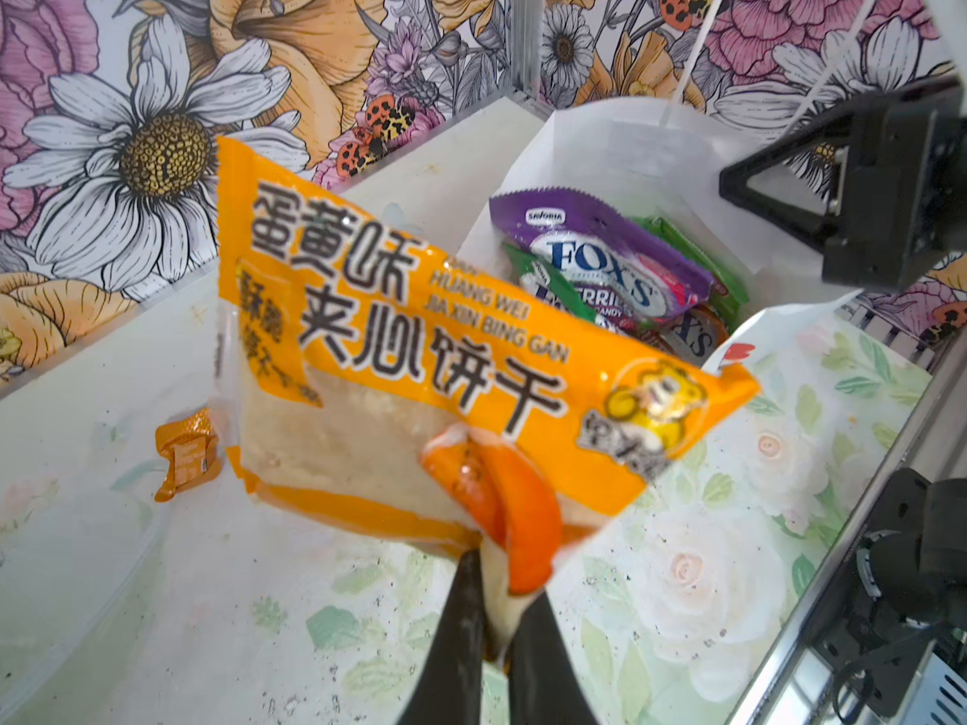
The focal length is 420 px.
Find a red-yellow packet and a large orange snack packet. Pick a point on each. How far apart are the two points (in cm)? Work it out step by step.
Red-yellow packet: pixel (185, 439), depth: about 43.6 cm
Large orange snack packet: pixel (440, 416), depth: about 8.2 cm
Offset across the image: about 32.5 cm
Depth offset = 43.6 - 8.2 = 35.4 cm
Straight-line distance = sqrt(offset across the image^2 + depth offset^2) = sqrt(32.5^2 + 35.4^2) = 48.1 cm
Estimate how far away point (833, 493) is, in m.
0.409
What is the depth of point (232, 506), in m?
0.419
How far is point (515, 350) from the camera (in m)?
0.076
